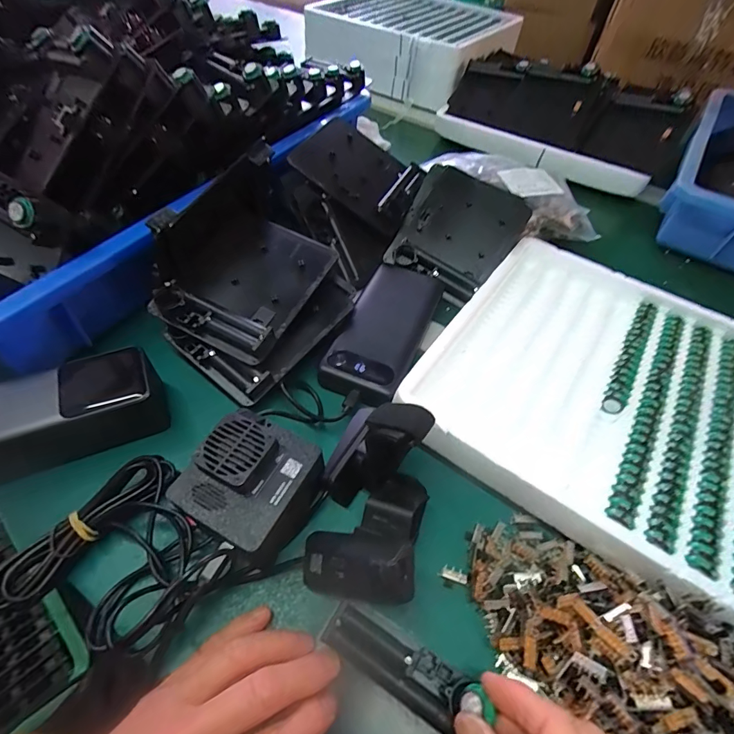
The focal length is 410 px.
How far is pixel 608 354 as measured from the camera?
0.368 meters

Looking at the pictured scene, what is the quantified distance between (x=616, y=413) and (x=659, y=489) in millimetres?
64

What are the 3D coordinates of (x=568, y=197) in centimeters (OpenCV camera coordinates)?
(24.7, -20.8, 49.9)

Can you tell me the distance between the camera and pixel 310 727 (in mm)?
201

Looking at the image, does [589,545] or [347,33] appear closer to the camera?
[589,545]

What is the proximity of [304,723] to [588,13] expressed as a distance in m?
2.539

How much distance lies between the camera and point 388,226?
43.7 centimetres

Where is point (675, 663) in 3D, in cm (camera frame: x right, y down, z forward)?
(15.9, 15.3, 20.9)

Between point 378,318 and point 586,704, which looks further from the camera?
point 378,318

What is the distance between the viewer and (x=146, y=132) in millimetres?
339

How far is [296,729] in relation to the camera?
0.197 metres

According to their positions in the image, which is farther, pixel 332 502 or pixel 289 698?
pixel 332 502

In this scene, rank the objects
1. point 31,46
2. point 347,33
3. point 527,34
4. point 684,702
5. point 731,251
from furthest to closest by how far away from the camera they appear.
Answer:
point 527,34 → point 347,33 → point 731,251 → point 31,46 → point 684,702

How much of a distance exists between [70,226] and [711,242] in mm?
650

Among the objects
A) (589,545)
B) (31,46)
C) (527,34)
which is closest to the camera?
(589,545)

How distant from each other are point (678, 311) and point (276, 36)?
0.627 metres

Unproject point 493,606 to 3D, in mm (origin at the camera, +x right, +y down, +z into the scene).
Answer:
(79, 150, 253)

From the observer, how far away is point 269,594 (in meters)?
0.257

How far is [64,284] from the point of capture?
0.961ft

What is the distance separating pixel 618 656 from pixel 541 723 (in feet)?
0.218

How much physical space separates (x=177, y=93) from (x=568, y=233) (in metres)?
0.431

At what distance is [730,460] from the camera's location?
30.3 cm

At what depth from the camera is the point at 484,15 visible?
83.6 centimetres
